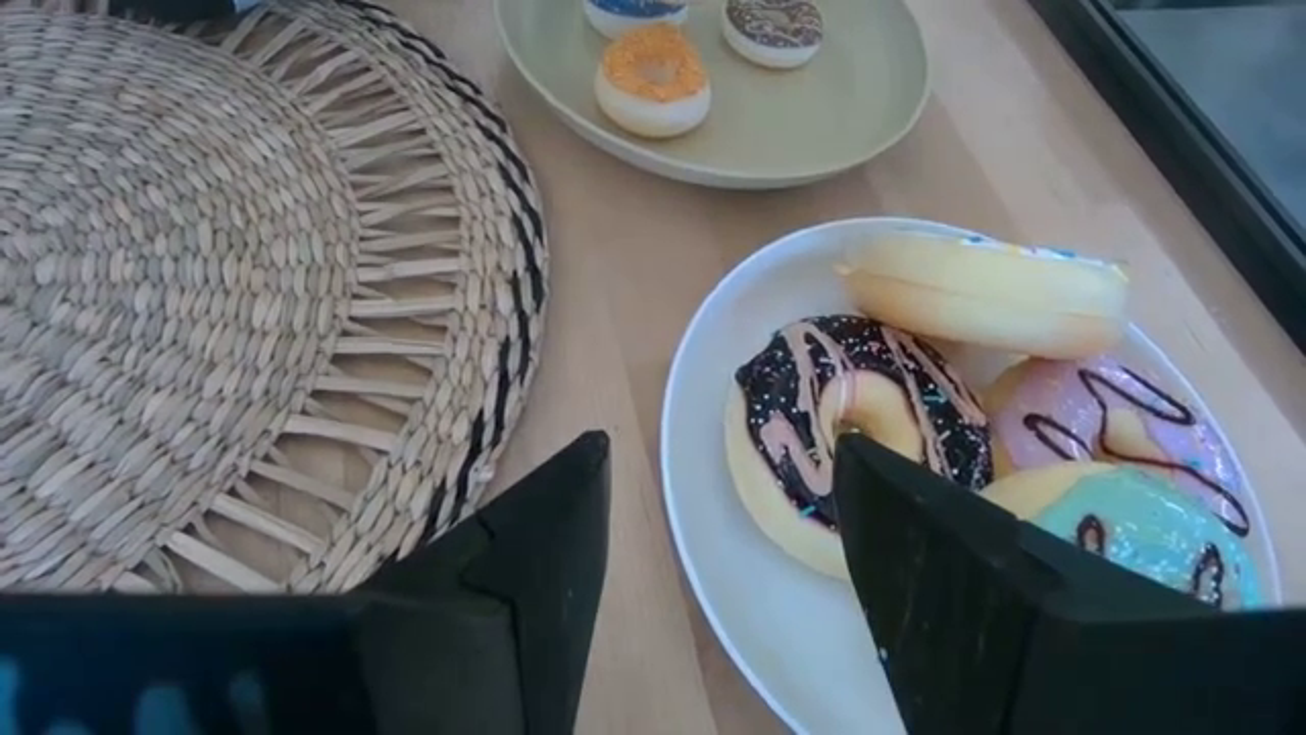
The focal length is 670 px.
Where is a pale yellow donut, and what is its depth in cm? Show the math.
Location: (982, 292)
Endpoints: (975, 344), (991, 241)
Size in pixels = √((991 − 975)² + (344 − 241)²) = 104 px
Real size ≈ 2.9 cm
Depth = focal length × real size / size in pixels = 670 × 2.9 / 104 = 18.7 cm
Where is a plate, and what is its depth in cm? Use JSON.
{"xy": [782, 613], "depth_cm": 18.8}
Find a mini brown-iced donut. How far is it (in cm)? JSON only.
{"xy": [845, 376], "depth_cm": 20.2}
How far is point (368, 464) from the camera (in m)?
0.197
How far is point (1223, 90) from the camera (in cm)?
33.8
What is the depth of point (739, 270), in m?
0.229
